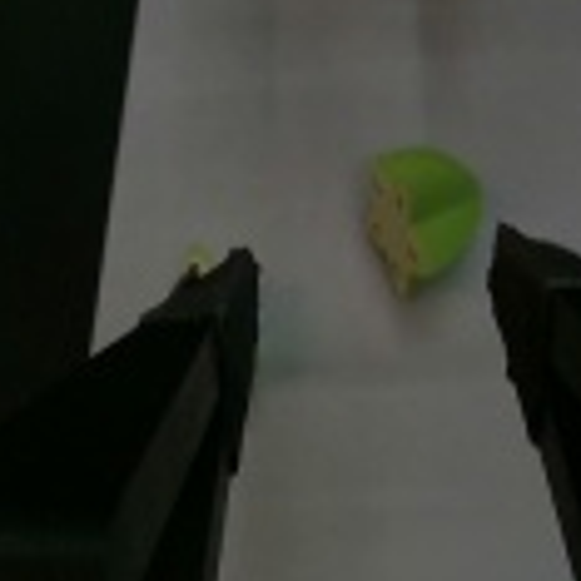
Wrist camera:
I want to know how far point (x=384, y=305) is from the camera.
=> That's 32.8 cm.
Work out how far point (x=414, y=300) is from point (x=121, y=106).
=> Around 16.0 cm, point to point.
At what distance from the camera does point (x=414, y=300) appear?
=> Estimated at 32.6 cm.
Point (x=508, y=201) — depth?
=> I'd estimate 33.2 cm.
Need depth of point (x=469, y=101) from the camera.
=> Roughly 34.8 cm from the viewpoint.
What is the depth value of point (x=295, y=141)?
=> 35.7 cm, roughly.
